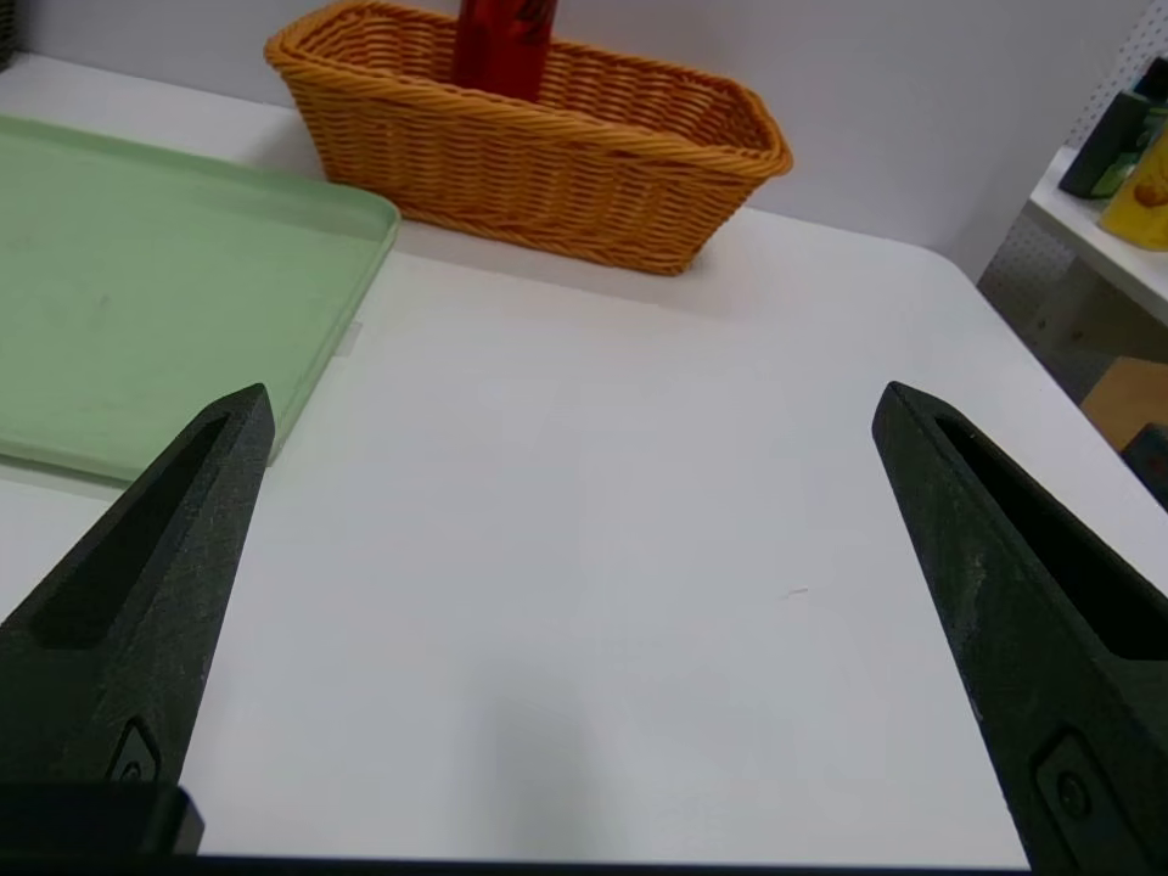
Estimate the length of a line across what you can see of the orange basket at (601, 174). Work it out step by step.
Physical size ≈ 25.2 cm
Edge pixels: (288, 85), (753, 190)
Size in the image = sqrt((753 - 288)^2 + (190 - 85)^2) = 477 px
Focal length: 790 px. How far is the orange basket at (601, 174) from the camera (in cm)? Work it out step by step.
Depth = focal length * physical size / size in the image = 790 * 25.2 / 477 = 41.7 cm
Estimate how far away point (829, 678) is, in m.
0.255
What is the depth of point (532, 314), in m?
0.412
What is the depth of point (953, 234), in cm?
60.6
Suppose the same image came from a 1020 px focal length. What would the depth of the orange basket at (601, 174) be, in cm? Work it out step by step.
Depth = focal length * physical size / size in the image = 1020 * 25.2 / 477 = 53.9 cm
